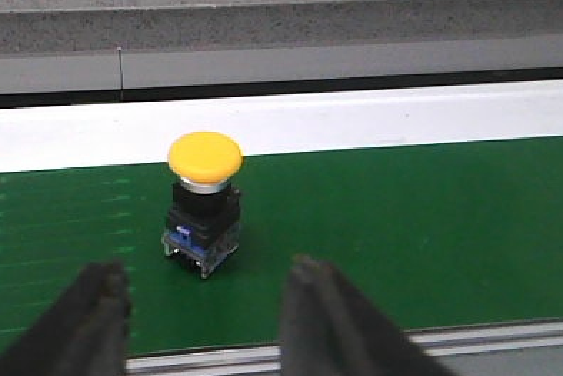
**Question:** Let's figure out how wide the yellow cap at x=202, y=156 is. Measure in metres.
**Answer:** Something like 0.037 m.

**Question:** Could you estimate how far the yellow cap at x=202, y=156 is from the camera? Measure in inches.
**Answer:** It's about 13.9 in away.

